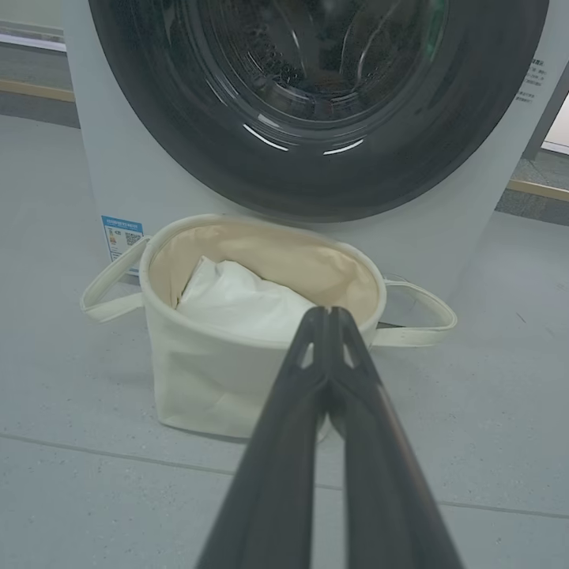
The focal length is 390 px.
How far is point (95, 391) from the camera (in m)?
0.56
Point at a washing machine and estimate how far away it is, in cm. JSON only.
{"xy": [330, 117], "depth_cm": 55.1}
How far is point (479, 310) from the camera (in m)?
0.87
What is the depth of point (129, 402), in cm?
55.9
